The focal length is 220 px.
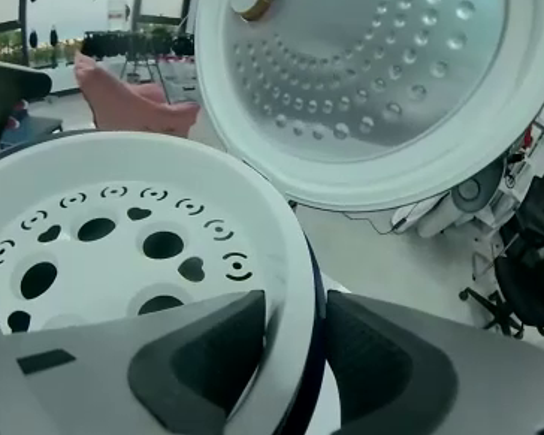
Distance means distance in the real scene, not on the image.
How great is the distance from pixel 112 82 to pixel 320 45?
4.037 ft

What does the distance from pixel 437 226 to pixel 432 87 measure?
2056mm

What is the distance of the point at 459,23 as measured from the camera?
0.061 metres

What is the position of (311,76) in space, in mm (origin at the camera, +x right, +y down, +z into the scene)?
(25, -94, 131)

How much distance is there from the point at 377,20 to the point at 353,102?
2.01 inches

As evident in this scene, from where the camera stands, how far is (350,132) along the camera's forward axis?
12.6cm

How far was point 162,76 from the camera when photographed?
2.630 meters

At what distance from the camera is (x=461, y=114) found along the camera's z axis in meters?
0.078

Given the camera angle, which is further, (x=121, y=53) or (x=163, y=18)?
(x=163, y=18)

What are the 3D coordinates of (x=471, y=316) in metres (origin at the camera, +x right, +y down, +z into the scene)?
(1.437, 0.801, 1.268)

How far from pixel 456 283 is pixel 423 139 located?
81.15 inches

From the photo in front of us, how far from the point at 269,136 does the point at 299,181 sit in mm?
49

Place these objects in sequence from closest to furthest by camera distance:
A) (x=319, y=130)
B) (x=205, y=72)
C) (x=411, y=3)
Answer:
(x=411, y=3) < (x=319, y=130) < (x=205, y=72)

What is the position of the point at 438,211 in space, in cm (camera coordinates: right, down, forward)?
(136.3, -0.9, 157.1)

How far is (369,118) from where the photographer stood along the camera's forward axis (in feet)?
0.376

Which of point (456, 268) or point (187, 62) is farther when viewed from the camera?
point (187, 62)

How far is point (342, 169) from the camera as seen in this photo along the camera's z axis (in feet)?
0.439

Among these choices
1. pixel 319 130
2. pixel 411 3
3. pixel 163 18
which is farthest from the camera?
pixel 163 18

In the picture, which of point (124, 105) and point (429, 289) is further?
point (429, 289)

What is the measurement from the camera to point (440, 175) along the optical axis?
0.291 ft

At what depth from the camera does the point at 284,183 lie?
15.7 centimetres

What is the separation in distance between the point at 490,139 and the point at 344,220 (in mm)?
1799

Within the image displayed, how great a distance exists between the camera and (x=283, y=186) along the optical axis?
15.8 centimetres
